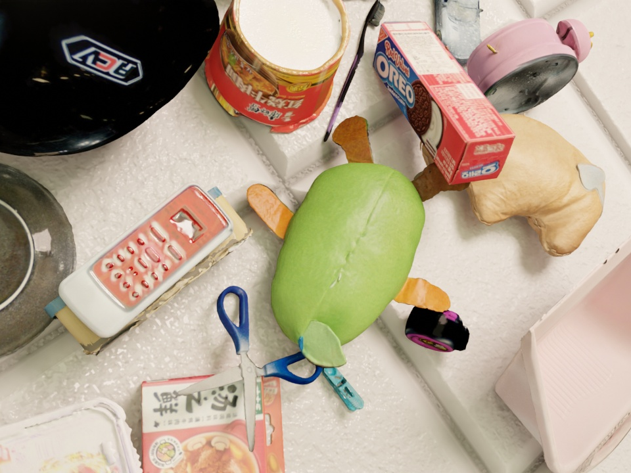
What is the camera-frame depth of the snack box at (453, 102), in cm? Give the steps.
Edge pixels: (391, 22), (493, 179)
Physical span across the line of sight ≈ 19.0 cm
Apparent span = sqrt((493 - 391)^2 + (179 - 22)^2) = 187 px
Focal length ≈ 600 px
Depth = focal length * physical span / apparent span = 600 * 19.0 / 187 = 61.0 cm
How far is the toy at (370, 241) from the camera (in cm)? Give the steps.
Edge pixels: (345, 119), (345, 362)
Physical span across the line of sight ≈ 23.6 cm
Apparent span = 362 - 119 = 243 px
Depth = focal length * physical span / apparent span = 600 * 23.6 / 243 = 58.3 cm
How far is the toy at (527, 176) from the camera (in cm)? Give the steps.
Edge pixels: (469, 184), (584, 239)
Physical span across the line of sight ≈ 14.1 cm
Apparent span = sqrt((584 - 469)^2 + (239 - 184)^2) = 127 px
Depth = focal length * physical span / apparent span = 600 * 14.1 / 127 = 66.6 cm
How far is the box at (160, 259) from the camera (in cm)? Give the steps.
Edge pixels: (65, 328), (231, 205)
Physical span across the line of sight ≈ 17.8 cm
Apparent span = sqrt((231 - 65)^2 + (328 - 205)^2) = 207 px
Depth = focal length * physical span / apparent span = 600 * 17.8 / 207 = 51.6 cm
